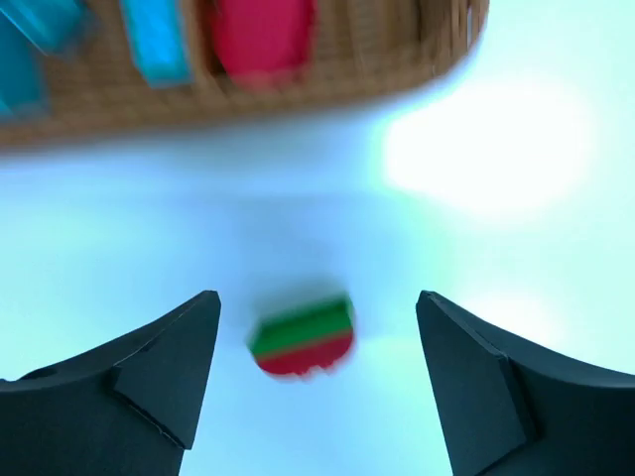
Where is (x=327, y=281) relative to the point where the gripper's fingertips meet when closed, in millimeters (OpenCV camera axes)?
(5, 2, 97)

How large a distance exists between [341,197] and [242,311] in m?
0.099

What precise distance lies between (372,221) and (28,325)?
0.250 metres

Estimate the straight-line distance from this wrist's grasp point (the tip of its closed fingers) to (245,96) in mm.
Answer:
91

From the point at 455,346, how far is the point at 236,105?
0.130 m

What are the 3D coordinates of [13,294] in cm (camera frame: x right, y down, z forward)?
(-21.5, 3.5, 26.6)

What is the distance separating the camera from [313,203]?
235mm

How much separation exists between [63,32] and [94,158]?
6.9 cm

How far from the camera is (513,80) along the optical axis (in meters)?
0.211

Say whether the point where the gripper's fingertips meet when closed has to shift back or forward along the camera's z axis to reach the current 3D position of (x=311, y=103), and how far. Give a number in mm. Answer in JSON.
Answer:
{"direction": "forward", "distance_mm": 24}

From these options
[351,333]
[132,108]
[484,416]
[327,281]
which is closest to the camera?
[484,416]

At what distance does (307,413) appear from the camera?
0.882 ft

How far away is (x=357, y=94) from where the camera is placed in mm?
165

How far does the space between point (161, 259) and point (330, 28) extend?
0.172 meters

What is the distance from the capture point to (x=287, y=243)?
24.2cm

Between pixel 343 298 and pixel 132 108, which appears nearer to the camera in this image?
pixel 132 108

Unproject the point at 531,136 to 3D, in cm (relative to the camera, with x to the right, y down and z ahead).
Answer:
(11.6, -6.0, 21.7)

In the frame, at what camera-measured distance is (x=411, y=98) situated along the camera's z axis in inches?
8.55

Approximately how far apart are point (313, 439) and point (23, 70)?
290 mm

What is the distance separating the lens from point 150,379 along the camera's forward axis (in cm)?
8.9

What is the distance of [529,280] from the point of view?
0.774 ft

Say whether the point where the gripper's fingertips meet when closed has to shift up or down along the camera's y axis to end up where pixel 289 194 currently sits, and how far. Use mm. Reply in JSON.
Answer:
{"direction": "up", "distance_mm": 50}

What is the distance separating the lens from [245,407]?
272mm

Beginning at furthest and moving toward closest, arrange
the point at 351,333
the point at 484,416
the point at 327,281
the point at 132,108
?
the point at 327,281 > the point at 351,333 > the point at 132,108 > the point at 484,416

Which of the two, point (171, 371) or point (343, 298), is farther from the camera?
point (343, 298)

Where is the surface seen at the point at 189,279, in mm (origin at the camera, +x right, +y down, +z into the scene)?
(-88, 24, 253)

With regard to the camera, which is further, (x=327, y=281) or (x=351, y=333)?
(x=327, y=281)
